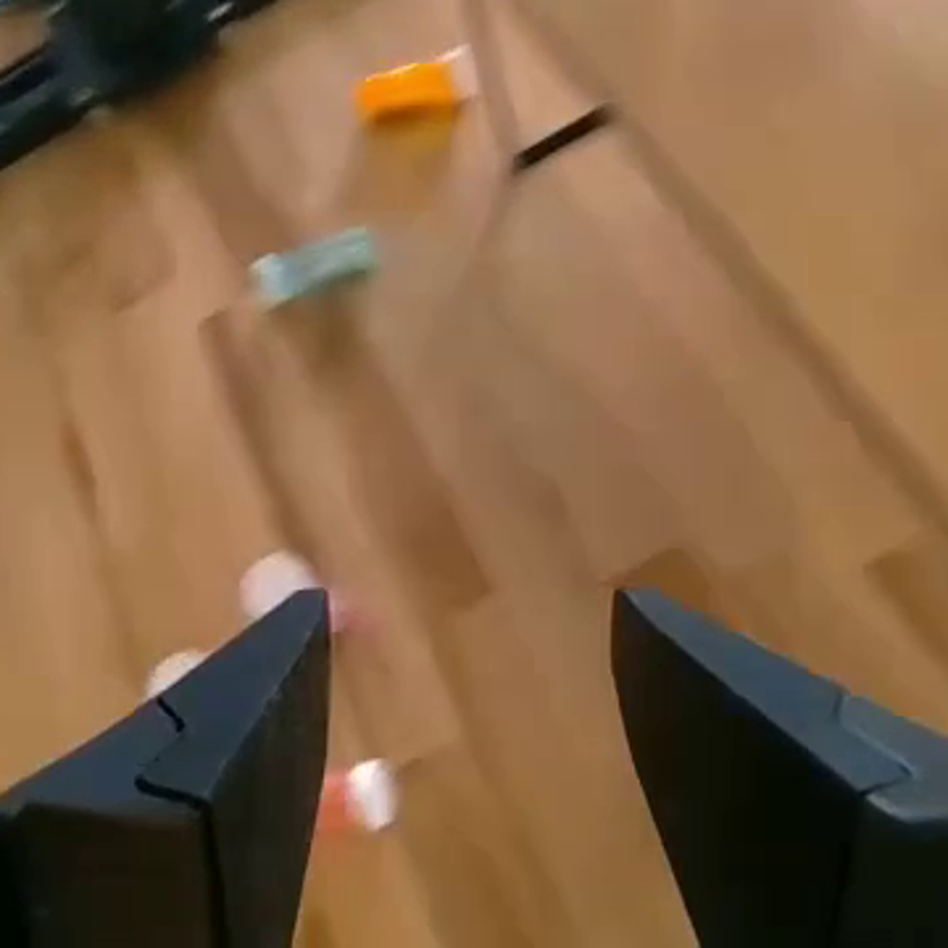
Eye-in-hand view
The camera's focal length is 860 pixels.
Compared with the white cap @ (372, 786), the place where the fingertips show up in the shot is higher.
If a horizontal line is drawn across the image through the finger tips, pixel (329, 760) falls below it.
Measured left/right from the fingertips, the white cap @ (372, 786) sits 25 mm to the left.
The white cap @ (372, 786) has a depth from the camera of 370 mm.
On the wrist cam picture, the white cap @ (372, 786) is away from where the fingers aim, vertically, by 201 mm down.
